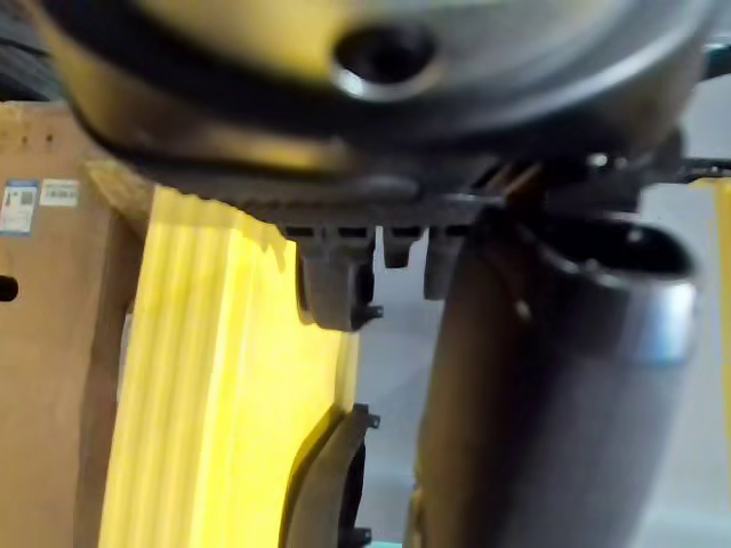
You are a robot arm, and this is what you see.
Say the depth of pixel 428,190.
Roughly 2.2 in.
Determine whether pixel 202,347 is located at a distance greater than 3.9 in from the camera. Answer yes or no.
yes
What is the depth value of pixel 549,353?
The camera is 1.9 in from pixel 549,353.
